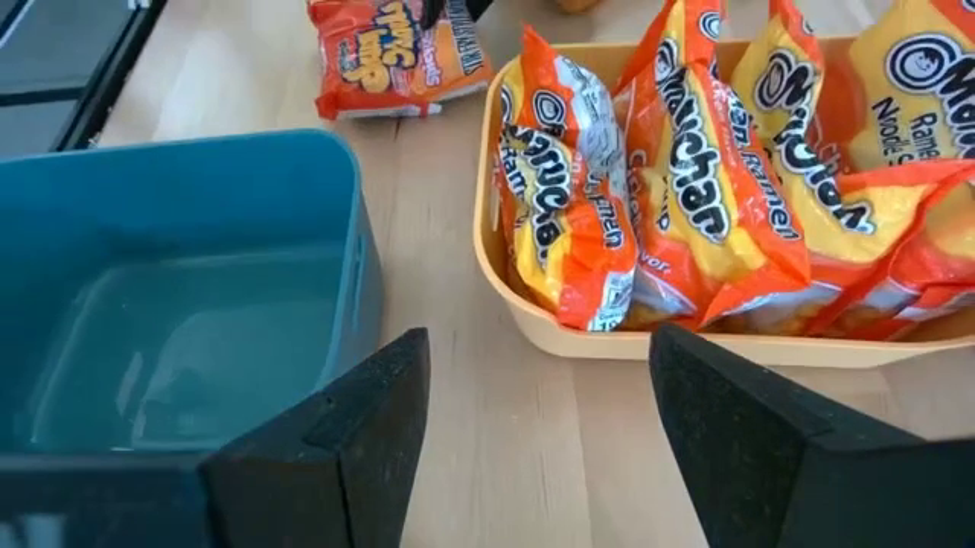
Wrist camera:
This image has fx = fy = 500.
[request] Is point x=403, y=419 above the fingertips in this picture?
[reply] Nope
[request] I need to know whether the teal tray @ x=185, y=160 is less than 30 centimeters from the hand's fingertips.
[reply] Yep
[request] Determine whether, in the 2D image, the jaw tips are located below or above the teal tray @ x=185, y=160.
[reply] Below
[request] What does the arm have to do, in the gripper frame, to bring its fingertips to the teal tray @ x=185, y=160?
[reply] Left 15.4 centimeters, up 2.4 centimeters and forward 14.3 centimeters
